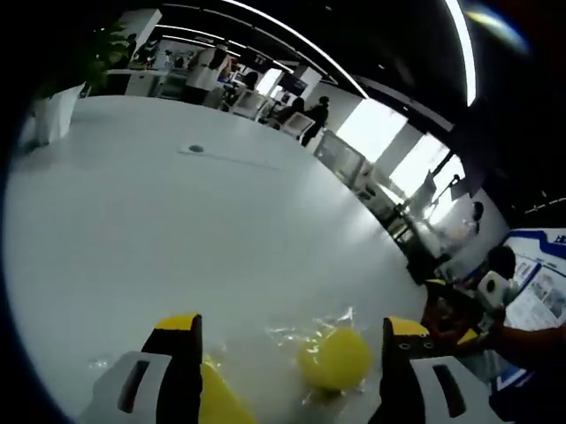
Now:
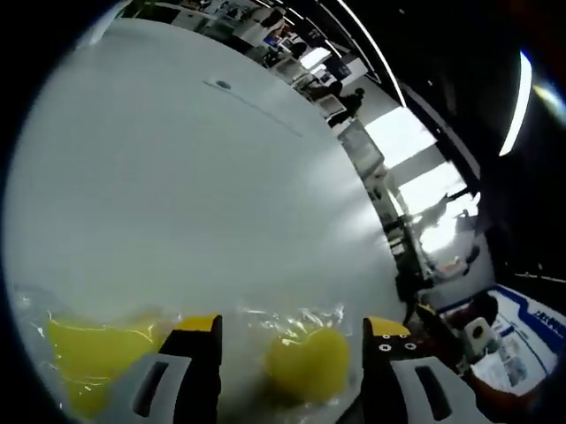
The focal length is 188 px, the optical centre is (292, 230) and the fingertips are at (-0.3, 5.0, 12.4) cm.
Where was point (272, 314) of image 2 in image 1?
[291, 328]
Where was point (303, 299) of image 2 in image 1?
[319, 309]
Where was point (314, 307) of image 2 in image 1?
[328, 315]
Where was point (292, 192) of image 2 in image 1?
[285, 223]
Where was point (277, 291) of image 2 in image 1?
[292, 310]
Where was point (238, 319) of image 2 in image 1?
[267, 339]
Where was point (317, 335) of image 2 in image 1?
[332, 336]
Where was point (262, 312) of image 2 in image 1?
[284, 329]
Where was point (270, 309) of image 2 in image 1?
[290, 325]
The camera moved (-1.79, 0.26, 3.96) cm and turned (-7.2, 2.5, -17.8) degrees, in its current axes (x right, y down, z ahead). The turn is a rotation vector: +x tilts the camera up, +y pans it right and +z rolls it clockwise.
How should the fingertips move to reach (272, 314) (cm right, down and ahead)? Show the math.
Same point in image 1: (291, 328)
Lens distortion: too large to triangulate
Estimated depth ≈ 16.5 cm
Right of the camera ≈ -1.9 cm
Down from the camera ≈ 7.9 cm
From the fingertips = (right, down, depth) − fingertips = (-1.9, 7.9, 16.5) − (-0.3, 5.0, 12.4) = (-1.6, 2.9, 4.1) cm
Between the fingers? no
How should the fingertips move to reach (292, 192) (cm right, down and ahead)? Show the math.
Same point in image 1: (285, 223)
Lens distortion: small
Corrected for the turn = (285, 223) rotated by (7.2, -2.5, 17.8) degrees = (283, 196)
Parallax in x = 283 − 292 = -9 px, too small to triangulate
Estimated depth ≈ 28.8 cm
Right of the camera ≈ -0.1 cm
Down from the camera ≈ -6.0 cm
From the fingertips = (right, down, depth) − fingertips = (-0.1, -6.0, 28.8) − (-0.3, 5.0, 12.4) = (0.2, -11.0, 16.4) cm
Between the fingers? no
